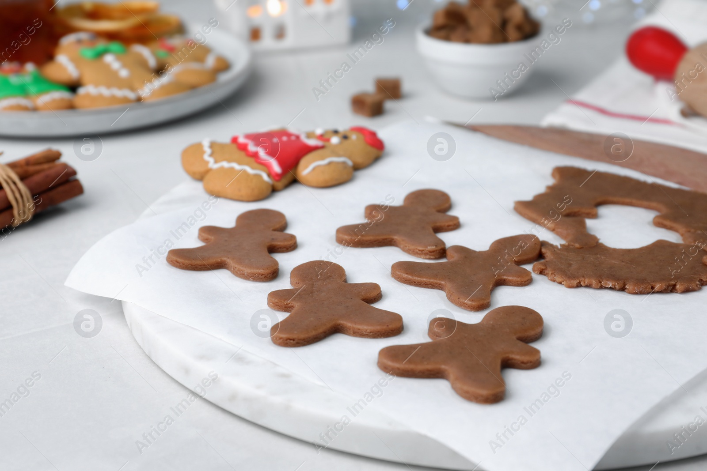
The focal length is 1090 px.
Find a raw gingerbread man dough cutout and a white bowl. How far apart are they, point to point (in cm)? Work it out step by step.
Raw gingerbread man dough cutout: at (472, 352), depth ≈ 49.8 cm
White bowl: at (476, 65), depth ≈ 80.7 cm
Offset in the image plane ≈ 18.4 cm
Depth offset = 80.7 - 49.8 = 30.9 cm
Distance = √(offset in the image plane² + depth offset²) = √(18.4² + 30.9²) = 36.0 cm
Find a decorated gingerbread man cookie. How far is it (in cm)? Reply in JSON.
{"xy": [279, 161], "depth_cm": 64.0}
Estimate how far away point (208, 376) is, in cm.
50.3
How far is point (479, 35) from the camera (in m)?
0.793
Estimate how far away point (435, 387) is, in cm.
48.7
